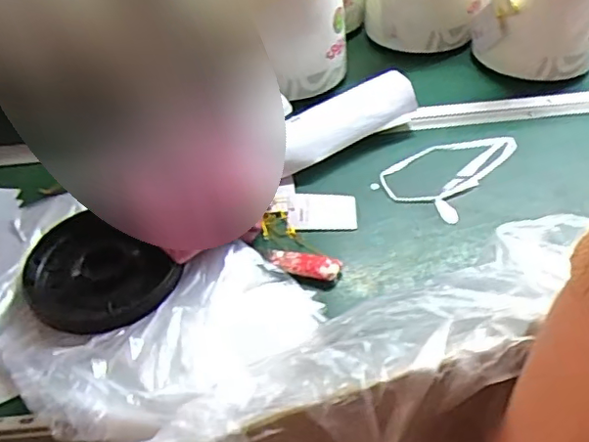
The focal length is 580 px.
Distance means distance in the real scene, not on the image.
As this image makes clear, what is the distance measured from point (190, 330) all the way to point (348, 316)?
0.146 meters

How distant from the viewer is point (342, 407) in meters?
0.349

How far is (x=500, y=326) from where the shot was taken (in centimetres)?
37.4

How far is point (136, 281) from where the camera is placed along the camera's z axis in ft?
1.710

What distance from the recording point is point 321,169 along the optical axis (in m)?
0.640

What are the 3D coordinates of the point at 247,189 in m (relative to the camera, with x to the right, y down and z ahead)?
(-0.051, -0.034, 0.623)

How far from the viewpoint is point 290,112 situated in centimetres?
66.9

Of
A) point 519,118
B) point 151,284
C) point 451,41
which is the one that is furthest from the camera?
point 451,41

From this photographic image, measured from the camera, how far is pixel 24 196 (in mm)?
653

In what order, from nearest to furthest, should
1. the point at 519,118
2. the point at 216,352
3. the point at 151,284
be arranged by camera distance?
the point at 216,352
the point at 151,284
the point at 519,118

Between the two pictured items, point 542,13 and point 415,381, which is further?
point 542,13

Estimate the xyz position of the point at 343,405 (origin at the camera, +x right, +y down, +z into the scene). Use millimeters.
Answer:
(30, 111, 348)

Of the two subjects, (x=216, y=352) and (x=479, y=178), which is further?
(x=479, y=178)

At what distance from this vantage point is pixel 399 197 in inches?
24.02

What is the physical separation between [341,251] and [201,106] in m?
0.251

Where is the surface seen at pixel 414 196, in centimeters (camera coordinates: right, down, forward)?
(12.7, -2.6, 61.1)

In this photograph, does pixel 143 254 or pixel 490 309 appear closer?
pixel 490 309

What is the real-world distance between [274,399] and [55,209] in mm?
359

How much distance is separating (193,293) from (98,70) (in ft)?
1.123

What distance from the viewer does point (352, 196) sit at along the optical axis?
0.617 m

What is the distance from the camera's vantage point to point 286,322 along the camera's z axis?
49.0cm

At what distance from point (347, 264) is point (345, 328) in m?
0.140
